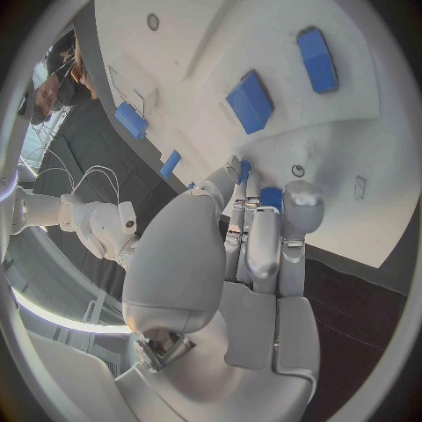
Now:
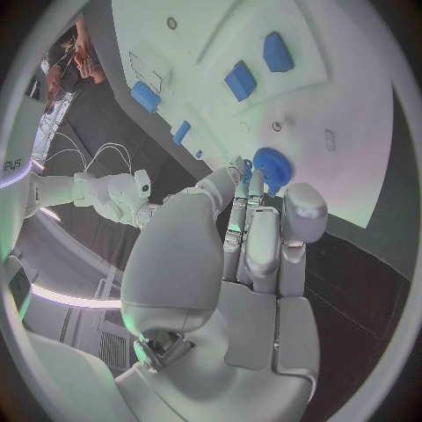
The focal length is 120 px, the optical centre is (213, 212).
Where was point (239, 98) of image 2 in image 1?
[248, 129]
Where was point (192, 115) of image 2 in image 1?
[182, 144]
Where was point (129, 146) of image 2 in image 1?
[122, 167]
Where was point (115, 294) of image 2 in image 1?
[105, 317]
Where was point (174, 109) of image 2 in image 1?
[163, 135]
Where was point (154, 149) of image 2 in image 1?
[147, 172]
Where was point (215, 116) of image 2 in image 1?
[211, 147]
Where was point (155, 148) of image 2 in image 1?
[148, 171]
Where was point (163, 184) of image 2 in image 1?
[155, 209]
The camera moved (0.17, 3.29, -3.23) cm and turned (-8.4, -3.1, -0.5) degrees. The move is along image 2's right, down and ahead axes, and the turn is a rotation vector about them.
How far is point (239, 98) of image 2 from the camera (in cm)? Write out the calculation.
Match in image 1: (248, 129)
Lens distortion: too large to triangulate
Depth ≈ 8.6 cm
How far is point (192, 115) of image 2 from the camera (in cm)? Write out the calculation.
Match in image 1: (182, 144)
Lens distortion: too large to triangulate
Depth ≈ 18.7 cm
